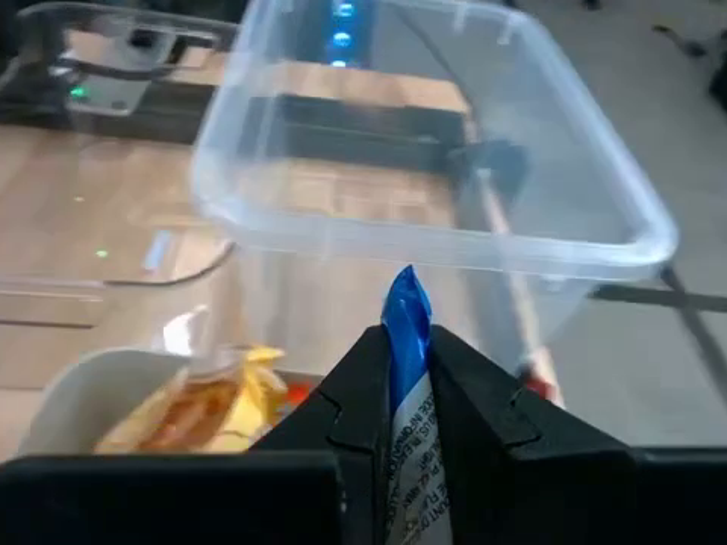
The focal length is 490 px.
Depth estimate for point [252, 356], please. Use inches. 7.0 inches
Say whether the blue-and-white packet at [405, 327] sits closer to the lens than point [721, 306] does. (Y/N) Y
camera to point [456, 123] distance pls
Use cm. 46.1 centimeters
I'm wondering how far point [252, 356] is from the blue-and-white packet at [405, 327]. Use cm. 9.5 centimeters
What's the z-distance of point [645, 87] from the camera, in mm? 2727 millimeters
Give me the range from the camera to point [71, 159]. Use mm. 391 millimeters
